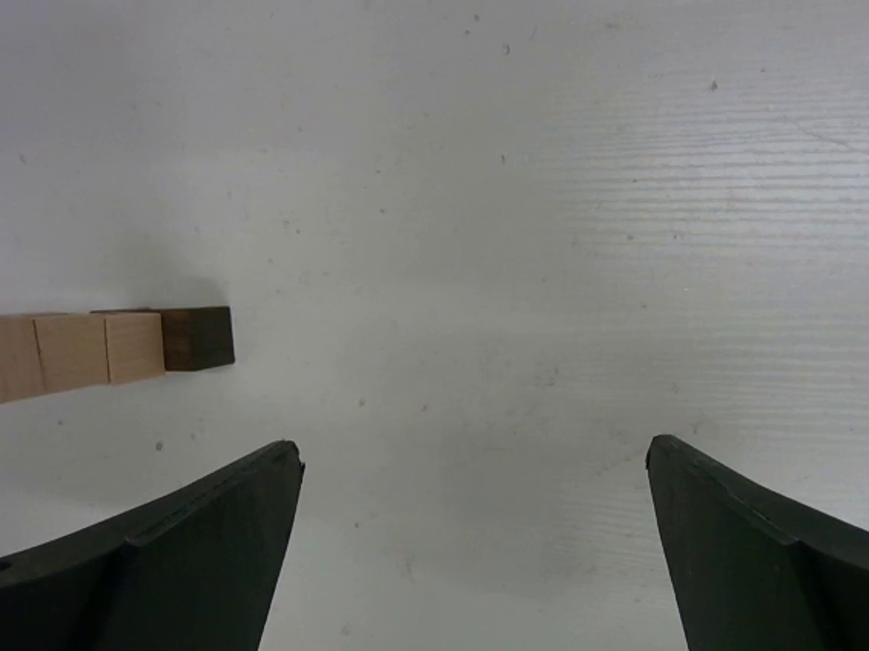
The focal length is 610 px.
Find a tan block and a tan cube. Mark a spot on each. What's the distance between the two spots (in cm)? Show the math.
Tan block: at (134, 337), depth ≈ 26.7 cm
Tan cube: at (22, 380), depth ≈ 22.5 cm
Difference across the image ≈ 2.5 cm
Depth difference = 26.7 − 22.5 = 4.2 cm
Total distance = √(difference across the image² + depth difference²) = √(2.5² + 4.2²) = 4.9 cm
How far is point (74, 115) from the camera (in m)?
0.31
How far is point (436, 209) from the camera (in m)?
0.27
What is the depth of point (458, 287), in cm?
27.0
